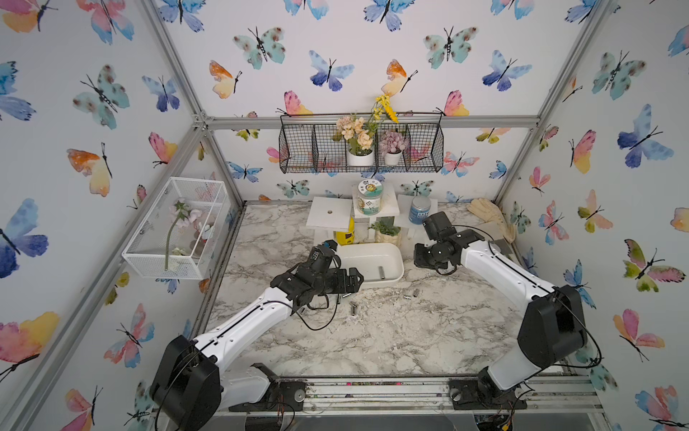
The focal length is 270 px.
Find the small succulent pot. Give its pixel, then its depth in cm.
(384, 233), 99.5 cm
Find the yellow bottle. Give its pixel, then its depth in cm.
(347, 238), 102.4 cm
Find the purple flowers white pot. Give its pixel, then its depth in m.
(392, 144), 0.912 m
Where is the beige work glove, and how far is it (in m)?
(485, 208), 1.205 m
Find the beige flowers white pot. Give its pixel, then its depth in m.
(360, 148), 0.844 m
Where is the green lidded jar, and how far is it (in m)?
(369, 191), 0.829 m
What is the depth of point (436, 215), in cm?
70.1
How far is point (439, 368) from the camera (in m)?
0.804
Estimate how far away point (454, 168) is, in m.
1.143
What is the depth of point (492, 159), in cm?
110.2
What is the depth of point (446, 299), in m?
0.942
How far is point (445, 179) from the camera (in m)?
1.173
